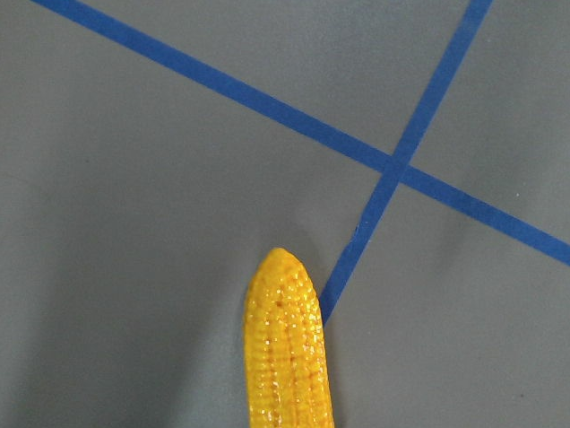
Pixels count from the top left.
estimated depth of the surface at (497, 20): 20.0 cm.
estimated depth of the surface at (53, 34): 19.9 cm.
estimated depth of the surface at (271, 241): 21.4 cm.
estimated depth of the surface at (553, 409): 22.7 cm.
estimated depth of the surface at (168, 132): 20.6 cm.
estimated depth of the surface at (90, 103): 20.4 cm.
camera depth of the surface at (99, 125): 20.5 cm.
distance between the surface at (168, 132) and the surface at (90, 103): 4.0 cm.
